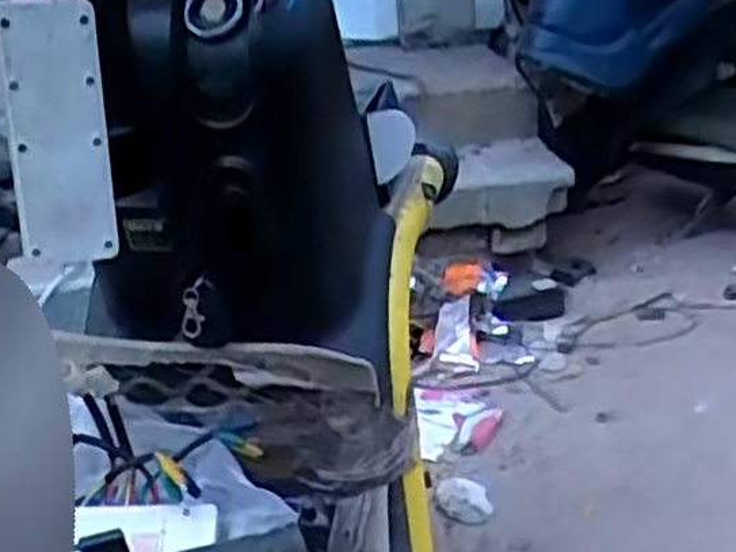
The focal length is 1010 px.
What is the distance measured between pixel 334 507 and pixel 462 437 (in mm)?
784

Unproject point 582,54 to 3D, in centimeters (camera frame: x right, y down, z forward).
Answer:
(35.0, -36.1, 164.9)

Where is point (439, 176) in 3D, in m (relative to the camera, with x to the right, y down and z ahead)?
(0.062, -0.086, 0.876)

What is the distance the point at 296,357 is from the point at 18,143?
0.747 ft

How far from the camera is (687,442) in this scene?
1405 millimetres

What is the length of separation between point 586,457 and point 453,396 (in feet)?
0.80

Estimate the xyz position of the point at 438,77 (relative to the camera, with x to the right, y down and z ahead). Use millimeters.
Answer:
(130, -363, 1858)

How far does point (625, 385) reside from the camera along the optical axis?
1529 mm

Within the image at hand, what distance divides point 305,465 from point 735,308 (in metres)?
1.31

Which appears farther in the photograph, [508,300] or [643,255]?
[643,255]

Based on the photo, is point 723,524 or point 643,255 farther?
point 643,255

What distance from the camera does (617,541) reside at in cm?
125.5

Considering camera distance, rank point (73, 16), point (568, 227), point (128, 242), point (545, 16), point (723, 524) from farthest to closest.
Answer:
point (568, 227), point (545, 16), point (723, 524), point (128, 242), point (73, 16)

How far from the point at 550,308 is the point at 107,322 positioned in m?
1.16

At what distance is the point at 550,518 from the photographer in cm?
129.2

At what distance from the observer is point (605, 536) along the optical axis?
1.26 m

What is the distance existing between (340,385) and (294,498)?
93 millimetres

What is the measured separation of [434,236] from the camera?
1723mm

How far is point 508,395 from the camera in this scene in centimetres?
157.8

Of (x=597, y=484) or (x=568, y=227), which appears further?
(x=568, y=227)

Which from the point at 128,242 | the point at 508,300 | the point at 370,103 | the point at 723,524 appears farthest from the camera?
the point at 508,300

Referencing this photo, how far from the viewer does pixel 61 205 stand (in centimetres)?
62.9

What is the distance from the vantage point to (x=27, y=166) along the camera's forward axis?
620 mm
